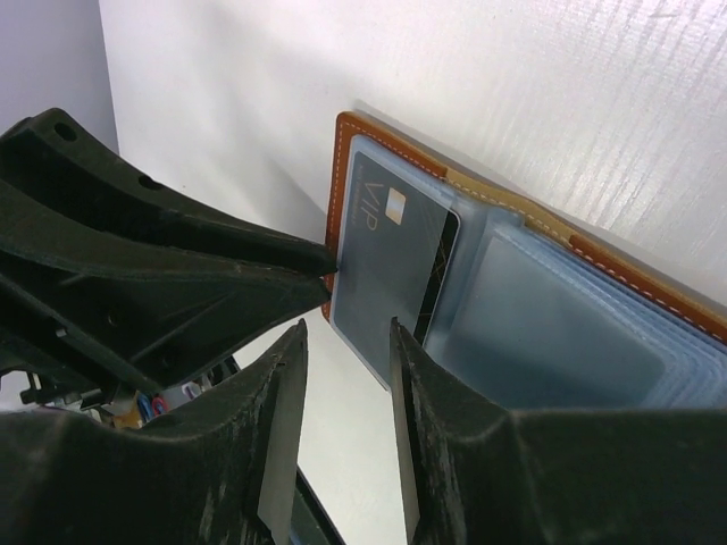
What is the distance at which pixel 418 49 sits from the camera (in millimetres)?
143

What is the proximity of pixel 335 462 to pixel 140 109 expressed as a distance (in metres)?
0.385

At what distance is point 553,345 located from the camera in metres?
0.115

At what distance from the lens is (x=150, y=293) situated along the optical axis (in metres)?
0.164

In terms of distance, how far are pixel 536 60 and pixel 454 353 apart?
90mm

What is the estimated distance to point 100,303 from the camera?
161 millimetres

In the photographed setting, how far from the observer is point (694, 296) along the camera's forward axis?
0.321ft

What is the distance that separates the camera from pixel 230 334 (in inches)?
7.33

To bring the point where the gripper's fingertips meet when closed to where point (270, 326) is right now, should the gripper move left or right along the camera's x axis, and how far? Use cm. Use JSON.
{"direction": "left", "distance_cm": 3.4}

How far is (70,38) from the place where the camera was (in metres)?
0.517

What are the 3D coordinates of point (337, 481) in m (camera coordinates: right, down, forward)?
(-0.018, 0.130, 0.278)

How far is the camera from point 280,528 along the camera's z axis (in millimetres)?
97

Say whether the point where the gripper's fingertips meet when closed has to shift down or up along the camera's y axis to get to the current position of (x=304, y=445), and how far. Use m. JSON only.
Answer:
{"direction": "down", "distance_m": 0.098}

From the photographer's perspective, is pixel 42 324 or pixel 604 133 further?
pixel 42 324

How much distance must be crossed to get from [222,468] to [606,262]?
95 mm

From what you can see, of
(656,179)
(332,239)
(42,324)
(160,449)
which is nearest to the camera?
(160,449)

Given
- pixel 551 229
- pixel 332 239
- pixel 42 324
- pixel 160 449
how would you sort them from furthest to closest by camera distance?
pixel 332 239 > pixel 42 324 > pixel 551 229 > pixel 160 449

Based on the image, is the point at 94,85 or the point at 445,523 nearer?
the point at 445,523

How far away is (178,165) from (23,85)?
1.010 feet

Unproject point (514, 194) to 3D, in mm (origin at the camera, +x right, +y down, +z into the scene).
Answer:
(42, -23, 126)

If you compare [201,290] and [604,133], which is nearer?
[604,133]

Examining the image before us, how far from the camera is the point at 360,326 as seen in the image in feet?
0.641

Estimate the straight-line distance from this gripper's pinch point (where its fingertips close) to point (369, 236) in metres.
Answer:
0.043

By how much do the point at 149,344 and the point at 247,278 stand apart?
1.86 inches

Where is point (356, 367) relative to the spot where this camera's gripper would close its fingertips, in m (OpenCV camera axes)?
(0.001, 0.027, 0.075)

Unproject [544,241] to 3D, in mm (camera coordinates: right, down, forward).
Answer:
(47, -9, 116)

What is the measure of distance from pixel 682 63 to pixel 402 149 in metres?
0.079
